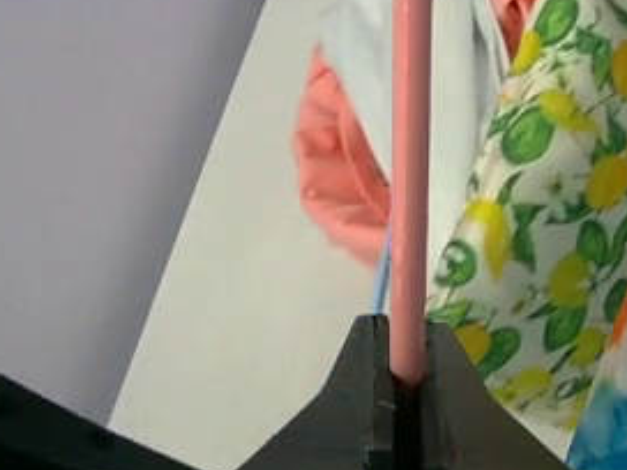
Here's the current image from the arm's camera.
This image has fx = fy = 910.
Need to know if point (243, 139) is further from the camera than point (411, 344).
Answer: Yes
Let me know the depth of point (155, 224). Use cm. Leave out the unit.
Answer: 105.7
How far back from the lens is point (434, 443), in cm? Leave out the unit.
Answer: 9.0
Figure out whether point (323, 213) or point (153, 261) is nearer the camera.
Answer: point (323, 213)
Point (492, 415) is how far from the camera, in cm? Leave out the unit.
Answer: 9.7
